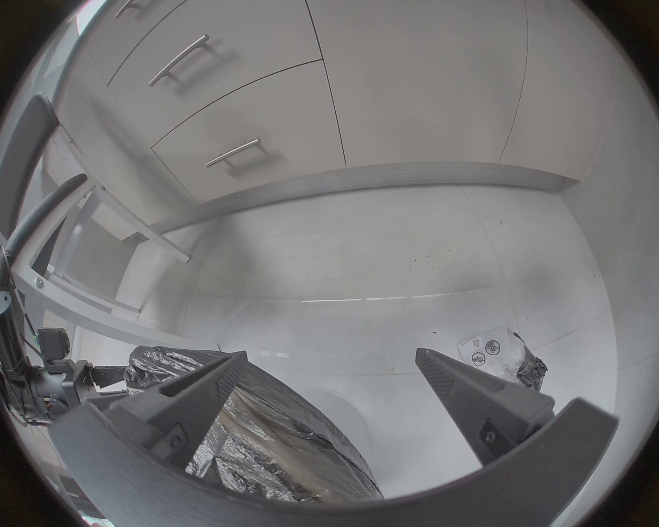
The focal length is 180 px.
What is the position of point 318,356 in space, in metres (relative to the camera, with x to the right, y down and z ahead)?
(-0.021, 0.168, 0.300)

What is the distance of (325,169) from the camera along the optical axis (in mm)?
376

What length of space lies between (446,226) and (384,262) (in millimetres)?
181

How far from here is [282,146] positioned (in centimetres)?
32.8

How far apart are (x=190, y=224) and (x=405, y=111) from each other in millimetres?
833

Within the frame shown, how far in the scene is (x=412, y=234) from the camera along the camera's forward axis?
1.247 ft

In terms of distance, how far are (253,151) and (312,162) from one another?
134mm

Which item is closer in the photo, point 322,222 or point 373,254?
point 373,254

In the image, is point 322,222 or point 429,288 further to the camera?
point 322,222

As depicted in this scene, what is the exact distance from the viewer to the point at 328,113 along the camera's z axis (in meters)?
0.263

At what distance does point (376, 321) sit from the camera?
31.0 centimetres

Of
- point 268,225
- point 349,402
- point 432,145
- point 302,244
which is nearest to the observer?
point 349,402

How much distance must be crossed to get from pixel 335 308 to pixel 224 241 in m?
0.420

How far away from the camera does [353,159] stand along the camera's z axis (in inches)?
13.75

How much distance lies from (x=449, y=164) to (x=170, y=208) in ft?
2.882

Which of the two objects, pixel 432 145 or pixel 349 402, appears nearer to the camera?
pixel 349 402

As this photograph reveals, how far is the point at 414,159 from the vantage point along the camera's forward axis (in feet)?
1.091

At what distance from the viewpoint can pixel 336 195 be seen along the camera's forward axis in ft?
1.639

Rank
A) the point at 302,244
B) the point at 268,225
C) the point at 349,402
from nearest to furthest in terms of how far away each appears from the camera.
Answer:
1. the point at 349,402
2. the point at 302,244
3. the point at 268,225

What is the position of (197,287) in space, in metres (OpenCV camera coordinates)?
(-0.387, 0.068, 0.448)

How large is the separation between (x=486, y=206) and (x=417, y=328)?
39.0 cm

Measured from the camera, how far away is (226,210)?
57.6 cm

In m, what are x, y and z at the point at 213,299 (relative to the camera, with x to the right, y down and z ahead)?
(-0.305, 0.093, 0.414)
